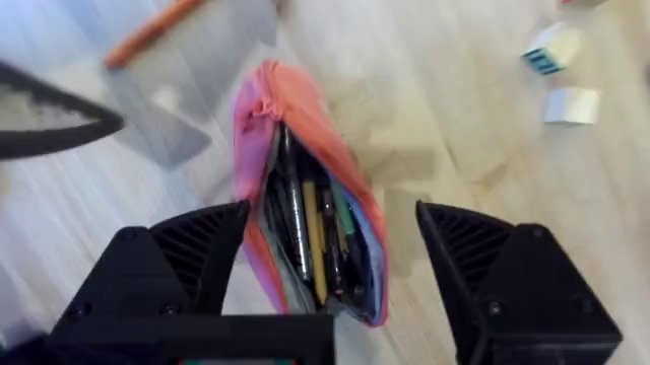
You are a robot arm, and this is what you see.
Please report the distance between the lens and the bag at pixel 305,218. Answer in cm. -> 30.8cm
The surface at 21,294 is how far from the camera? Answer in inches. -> 13.2in
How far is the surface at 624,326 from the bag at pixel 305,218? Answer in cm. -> 35.7cm
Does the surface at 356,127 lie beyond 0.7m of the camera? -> no
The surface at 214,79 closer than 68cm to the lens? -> yes
